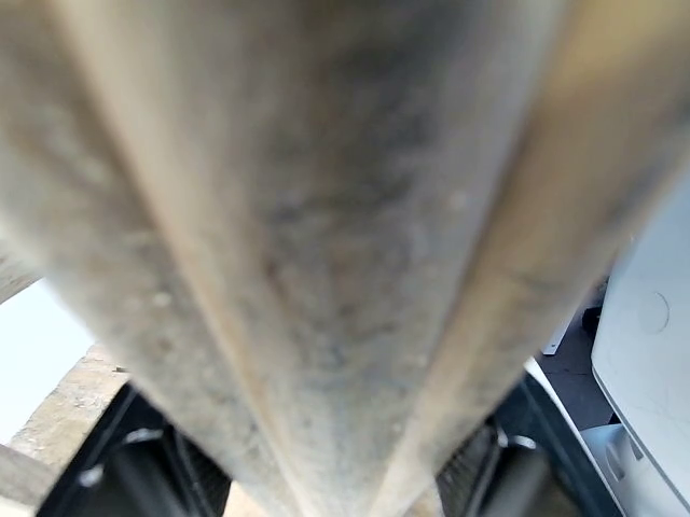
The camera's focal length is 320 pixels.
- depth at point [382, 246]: 4.2 centimetres
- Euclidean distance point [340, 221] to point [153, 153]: 2.3 centimetres
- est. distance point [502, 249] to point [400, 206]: 1.6 centimetres
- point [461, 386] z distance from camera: 5.3 centimetres
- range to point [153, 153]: 3.9 centimetres
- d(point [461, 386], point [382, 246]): 2.8 centimetres
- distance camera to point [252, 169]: 3.9 centimetres
